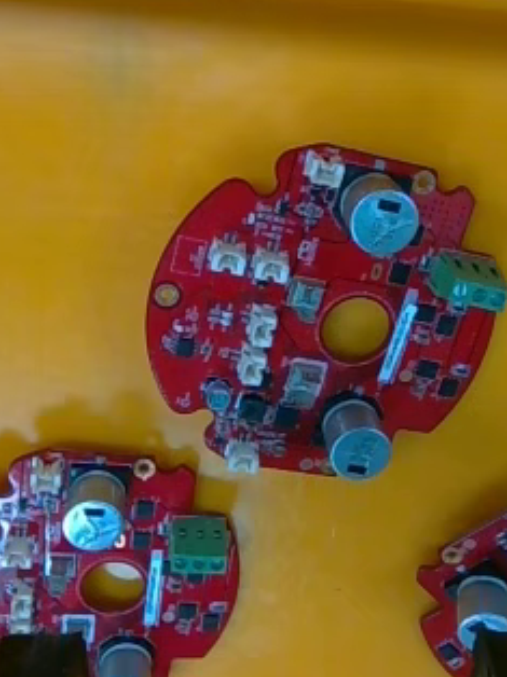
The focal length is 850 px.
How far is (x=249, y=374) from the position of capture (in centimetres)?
22.2

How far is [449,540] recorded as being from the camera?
25.7 cm

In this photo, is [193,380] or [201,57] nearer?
[201,57]

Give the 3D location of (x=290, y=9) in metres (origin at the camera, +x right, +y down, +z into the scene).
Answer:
(0.009, -0.079, 0.196)

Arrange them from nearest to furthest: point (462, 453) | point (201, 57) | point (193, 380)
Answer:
1. point (201, 57)
2. point (193, 380)
3. point (462, 453)

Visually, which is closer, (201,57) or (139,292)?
(201,57)

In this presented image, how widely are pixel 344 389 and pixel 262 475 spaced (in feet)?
0.130

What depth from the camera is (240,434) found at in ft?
0.759

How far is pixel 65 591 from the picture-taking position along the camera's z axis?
0.847 ft

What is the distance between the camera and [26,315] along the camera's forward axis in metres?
0.234

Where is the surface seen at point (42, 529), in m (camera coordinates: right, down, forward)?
(-0.059, 0.053, 0.247)

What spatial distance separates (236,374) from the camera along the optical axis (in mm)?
223

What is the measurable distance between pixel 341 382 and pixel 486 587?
7.6cm

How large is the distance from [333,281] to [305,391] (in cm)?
3.2

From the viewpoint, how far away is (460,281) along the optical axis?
0.678 ft

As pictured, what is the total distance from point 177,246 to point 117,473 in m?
0.074

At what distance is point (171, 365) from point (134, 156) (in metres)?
0.055

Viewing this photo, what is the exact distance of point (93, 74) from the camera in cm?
20.6

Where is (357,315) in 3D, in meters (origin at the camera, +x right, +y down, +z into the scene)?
(0.027, -0.006, 0.224)

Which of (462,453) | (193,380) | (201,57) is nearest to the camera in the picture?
(201,57)

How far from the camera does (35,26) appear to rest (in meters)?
0.202

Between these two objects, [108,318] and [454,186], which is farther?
[108,318]

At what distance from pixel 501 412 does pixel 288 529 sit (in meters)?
0.072
